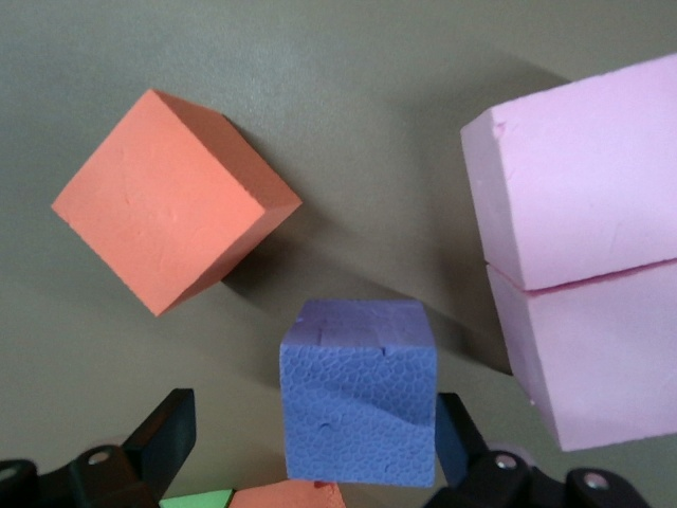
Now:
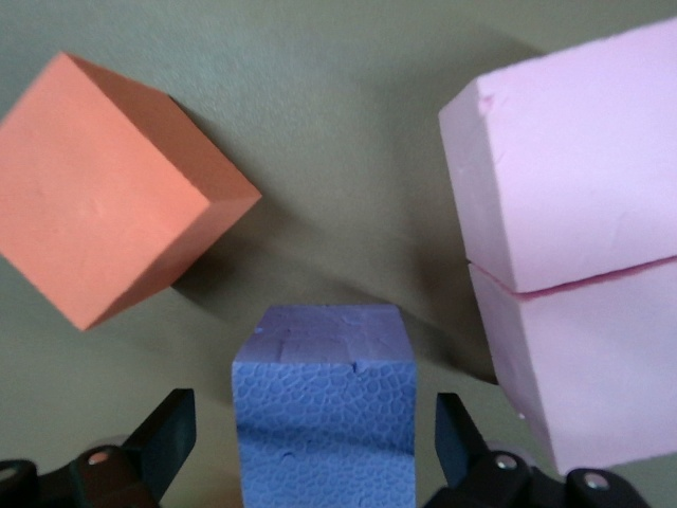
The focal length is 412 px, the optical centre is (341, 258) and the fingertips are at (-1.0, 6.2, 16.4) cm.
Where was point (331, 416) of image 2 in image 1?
[363, 393]
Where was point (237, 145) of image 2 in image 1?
[281, 158]
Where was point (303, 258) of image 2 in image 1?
[337, 258]
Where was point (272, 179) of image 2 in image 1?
[311, 188]
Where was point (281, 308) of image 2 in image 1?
[318, 301]
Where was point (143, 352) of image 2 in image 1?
[197, 338]
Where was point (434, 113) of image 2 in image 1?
[456, 130]
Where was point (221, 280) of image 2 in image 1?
[265, 277]
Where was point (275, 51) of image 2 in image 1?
[316, 76]
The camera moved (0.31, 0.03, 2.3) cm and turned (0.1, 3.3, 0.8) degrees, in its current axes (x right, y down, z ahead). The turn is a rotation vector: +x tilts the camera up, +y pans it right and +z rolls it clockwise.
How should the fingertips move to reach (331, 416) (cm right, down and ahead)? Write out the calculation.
Same point in image 1: (363, 393)
Lens distortion: small
Without the rotation = (363, 393) rotated by (-0.1, -3.3, -0.8) degrees = (341, 393)
Disparity in y = 393 − 416 = -23 px
Pixels from centre = 393 − 258 = 135 px
Depth = (focal length × move down − pixels from centre × move ahead) ÷ disparity = (412 × 0.03 − 135 × 2.3) ÷ (-23) = (12.36 − 310.5) ÷ (-23) = -298.14 ÷ (-23) = 13.0 cm
Right of the camera = (x − centre x) × depth ÷ focal length = (331 − 341) × 13.0 ÷ 412 = -0.3 cm
Down from the camera = (y − centre y) × depth ÷ focal length = (416 − 258) × 13.0 ÷ 412 = 5.0 cm
From the fingertips = (right, down, depth) − fingertips = (-0.3, 5.0, 13.0) − (-1.0, 6.2, 16.4) = (0.7, -1.2, -3.4) cm
Would the fingertips close on that exact spot? maybe
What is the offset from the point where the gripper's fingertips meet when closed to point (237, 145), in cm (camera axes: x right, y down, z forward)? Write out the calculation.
Same point in image 1: (281, 158)
Lens distortion: small
Without the rotation = (281, 158) rotated by (-0.1, -3.3, -0.8) degrees = (255, 159)
Disparity in x = 255 − 237 = 18 px
Pixels from centre = 255 − 341 = -86 px
Depth = (focal length × move right − pixels from centre × move ahead) ÷ disparity = (412 × 0.31 − (-86) × 2.3) ÷ 18 = (127.72 − (-197.8)) ÷ 18 = 325.52 ÷ 18 = 18.1 cm
Right of the camera = (x − centre x) × depth ÷ focal length = (237 − 341) × 18.1 ÷ 412 = -4.6 cm
Down from the camera = (y − centre y) × depth ÷ focal length = (145 − 258) × 18.1 ÷ 412 = -5.0 cm
From the fingertips = (right, down, depth) − fingertips = (-4.6, -5.0, 18.1) − (-1.0, 6.2, 16.4) = (-3.6, -11.2, 1.7) cm
Would the fingertips close on that exact spot? no
